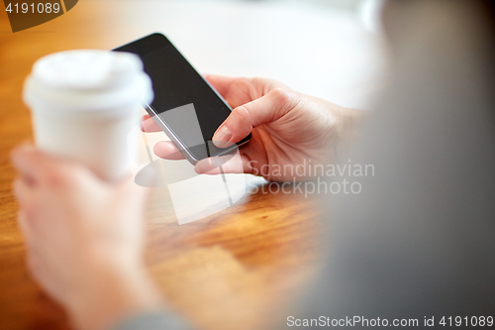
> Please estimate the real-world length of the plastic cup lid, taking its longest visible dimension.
approximately 9.0 cm
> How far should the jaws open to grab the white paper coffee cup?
approximately 9.2 cm
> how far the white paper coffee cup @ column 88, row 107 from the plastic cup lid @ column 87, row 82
approximately 1.8 cm
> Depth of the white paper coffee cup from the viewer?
approximately 39.4 cm
